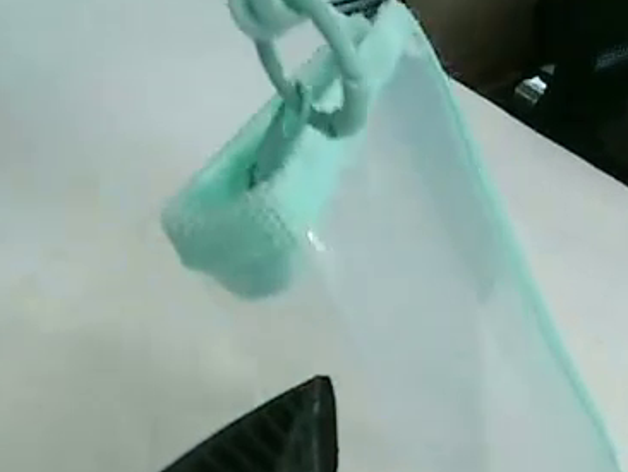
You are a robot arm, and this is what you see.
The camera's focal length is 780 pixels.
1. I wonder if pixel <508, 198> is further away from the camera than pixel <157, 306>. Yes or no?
yes
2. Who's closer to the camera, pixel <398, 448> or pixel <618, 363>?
pixel <398, 448>
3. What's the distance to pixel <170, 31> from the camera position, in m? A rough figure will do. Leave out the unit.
0.48
